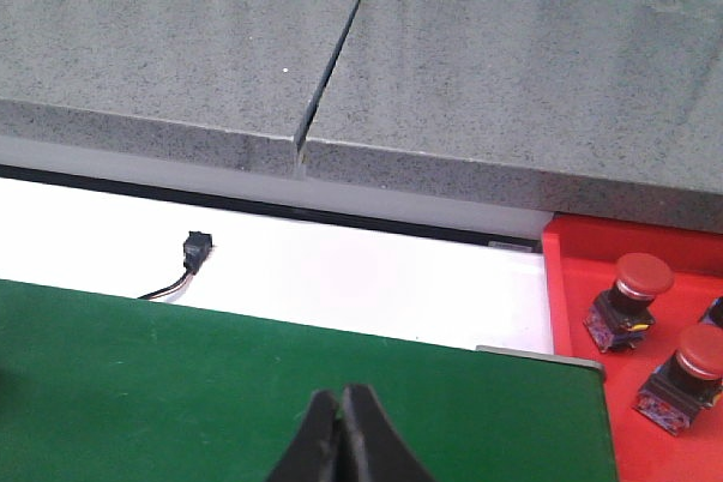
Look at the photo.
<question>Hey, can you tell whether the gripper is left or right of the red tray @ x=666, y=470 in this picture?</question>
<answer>Left.</answer>
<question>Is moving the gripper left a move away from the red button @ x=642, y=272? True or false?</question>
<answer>True.</answer>
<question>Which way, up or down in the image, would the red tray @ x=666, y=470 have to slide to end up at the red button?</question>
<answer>Up.</answer>
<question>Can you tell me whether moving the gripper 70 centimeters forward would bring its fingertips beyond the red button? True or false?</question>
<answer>True.</answer>
